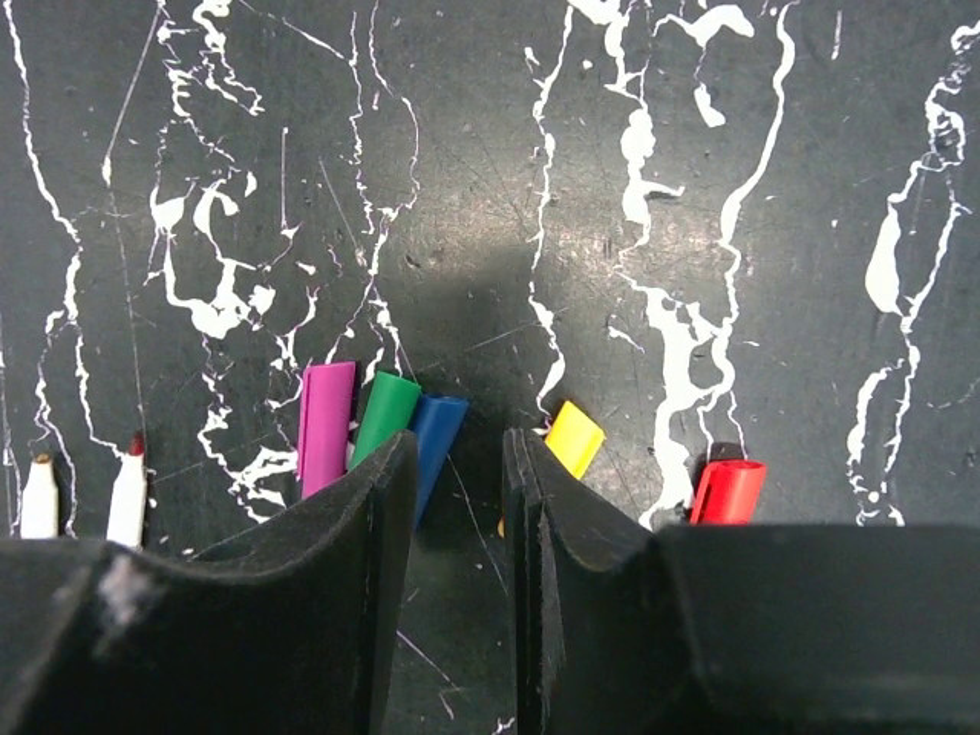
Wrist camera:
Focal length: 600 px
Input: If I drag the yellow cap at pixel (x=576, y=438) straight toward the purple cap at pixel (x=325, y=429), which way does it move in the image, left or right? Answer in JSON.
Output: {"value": "left"}
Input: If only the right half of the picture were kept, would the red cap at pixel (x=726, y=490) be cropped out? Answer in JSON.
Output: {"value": "no"}
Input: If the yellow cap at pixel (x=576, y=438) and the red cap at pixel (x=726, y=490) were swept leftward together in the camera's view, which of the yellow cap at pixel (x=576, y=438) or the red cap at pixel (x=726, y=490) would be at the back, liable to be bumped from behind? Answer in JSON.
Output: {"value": "the red cap"}
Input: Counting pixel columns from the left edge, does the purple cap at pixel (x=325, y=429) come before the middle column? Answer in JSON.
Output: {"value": "yes"}
